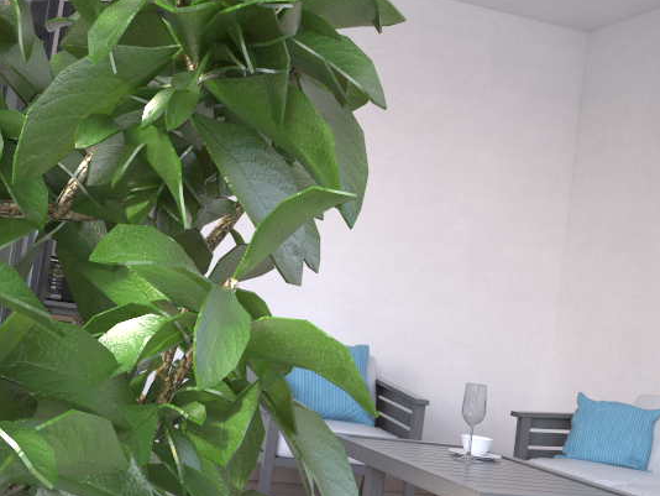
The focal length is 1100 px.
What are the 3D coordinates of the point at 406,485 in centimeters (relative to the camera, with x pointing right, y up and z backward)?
(37, -115, -539)

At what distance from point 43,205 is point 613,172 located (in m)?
6.32

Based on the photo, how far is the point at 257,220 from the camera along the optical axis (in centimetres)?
32

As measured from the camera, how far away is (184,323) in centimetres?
30

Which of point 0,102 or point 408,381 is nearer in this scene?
point 0,102

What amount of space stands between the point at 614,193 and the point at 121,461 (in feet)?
20.8

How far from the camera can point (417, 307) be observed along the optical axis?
6.40 meters

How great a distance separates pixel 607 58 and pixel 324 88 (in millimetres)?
6532

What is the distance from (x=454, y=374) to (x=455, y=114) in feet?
5.02

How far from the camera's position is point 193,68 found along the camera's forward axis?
31cm

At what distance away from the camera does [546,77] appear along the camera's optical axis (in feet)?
22.1

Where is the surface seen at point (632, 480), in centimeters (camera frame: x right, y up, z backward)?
(133, -102, -490)

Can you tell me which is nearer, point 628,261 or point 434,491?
point 434,491

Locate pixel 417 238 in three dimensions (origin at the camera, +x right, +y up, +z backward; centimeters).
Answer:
(51, 6, -641)

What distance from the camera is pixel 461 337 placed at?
21.3 feet

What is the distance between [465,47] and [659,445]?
8.52 feet

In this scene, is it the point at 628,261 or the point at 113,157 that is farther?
the point at 628,261

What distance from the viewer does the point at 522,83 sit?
263 inches

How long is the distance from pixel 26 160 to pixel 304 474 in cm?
13

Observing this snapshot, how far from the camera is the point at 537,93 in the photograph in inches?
264

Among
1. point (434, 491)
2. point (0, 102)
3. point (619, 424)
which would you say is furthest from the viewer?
point (619, 424)

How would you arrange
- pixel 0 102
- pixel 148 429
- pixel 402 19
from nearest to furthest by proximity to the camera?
1. pixel 148 429
2. pixel 402 19
3. pixel 0 102

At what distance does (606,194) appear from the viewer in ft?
21.1
